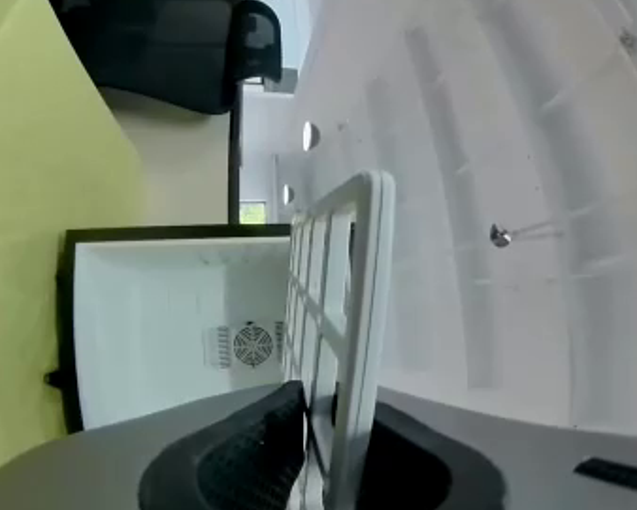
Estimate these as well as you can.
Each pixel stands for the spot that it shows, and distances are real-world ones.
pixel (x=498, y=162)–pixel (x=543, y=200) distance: 0.6 m
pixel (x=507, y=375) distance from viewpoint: 2.3 m
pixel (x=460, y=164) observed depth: 2.7 m
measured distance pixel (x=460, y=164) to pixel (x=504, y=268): 1.2 m
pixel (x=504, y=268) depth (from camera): 2.3 m
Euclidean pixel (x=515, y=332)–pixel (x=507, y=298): 0.3 m
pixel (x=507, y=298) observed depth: 2.3 m
